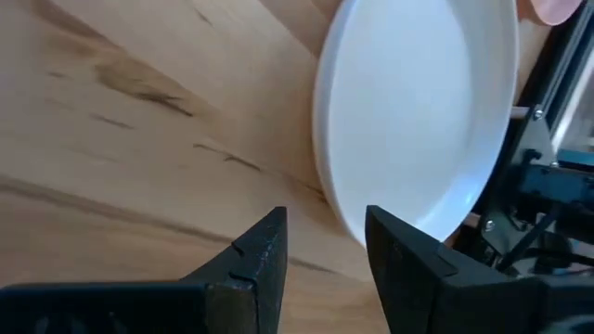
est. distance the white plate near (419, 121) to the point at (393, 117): 3 centimetres
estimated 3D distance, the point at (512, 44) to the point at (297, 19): 17 centimetres
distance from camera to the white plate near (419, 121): 20 centimetres
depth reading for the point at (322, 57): 13 centimetres
